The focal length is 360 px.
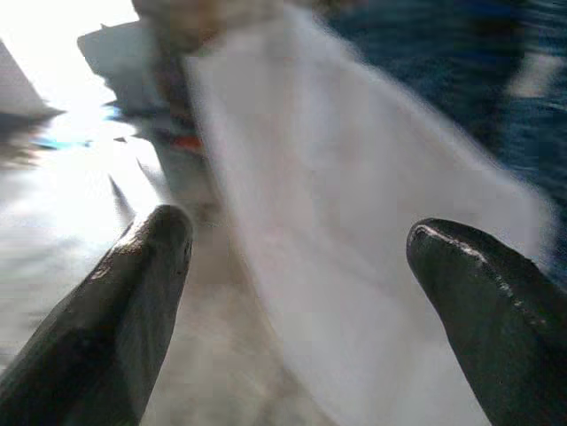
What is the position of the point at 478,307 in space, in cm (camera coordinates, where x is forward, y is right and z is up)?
(7.2, 3.9, -1.9)

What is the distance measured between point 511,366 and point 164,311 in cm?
6.9

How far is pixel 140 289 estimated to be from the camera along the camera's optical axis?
0.065 meters

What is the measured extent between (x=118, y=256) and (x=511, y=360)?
0.245 feet

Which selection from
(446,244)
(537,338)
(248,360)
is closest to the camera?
(537,338)

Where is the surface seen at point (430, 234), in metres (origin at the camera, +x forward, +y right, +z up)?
(0.092, 0.037, -0.006)

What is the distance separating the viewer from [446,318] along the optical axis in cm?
8.6

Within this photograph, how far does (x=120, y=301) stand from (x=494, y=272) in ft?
0.223

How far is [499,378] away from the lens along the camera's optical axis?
0.066 metres

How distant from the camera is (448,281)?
84 mm

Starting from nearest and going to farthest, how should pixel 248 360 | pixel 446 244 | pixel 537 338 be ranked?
pixel 537 338, pixel 446 244, pixel 248 360

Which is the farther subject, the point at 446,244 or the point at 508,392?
the point at 446,244

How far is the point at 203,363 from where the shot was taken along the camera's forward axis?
33.97 inches

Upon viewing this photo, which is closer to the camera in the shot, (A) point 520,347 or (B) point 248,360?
(A) point 520,347

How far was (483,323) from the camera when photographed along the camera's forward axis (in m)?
0.070

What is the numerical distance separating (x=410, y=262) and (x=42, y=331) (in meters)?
0.089

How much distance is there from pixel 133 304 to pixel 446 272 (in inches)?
2.68

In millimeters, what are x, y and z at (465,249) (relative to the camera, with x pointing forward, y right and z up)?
(77, 39, -8)

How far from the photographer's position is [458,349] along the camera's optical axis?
81mm

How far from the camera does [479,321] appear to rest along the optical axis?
7.2 centimetres

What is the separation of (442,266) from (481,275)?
1.6 centimetres

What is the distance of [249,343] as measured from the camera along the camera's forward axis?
871mm

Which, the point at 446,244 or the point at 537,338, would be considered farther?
the point at 446,244
